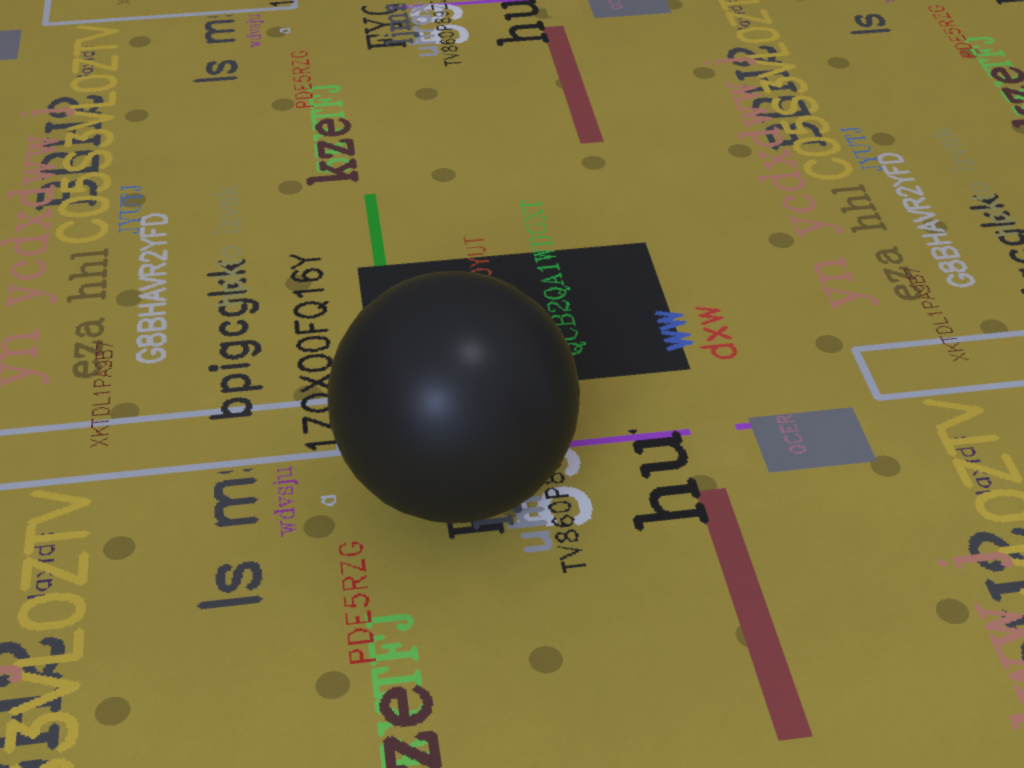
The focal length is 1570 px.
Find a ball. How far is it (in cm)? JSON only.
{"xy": [453, 397], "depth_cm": 24.7}
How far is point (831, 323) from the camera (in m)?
0.317
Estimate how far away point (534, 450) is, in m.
0.254
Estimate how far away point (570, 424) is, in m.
0.261
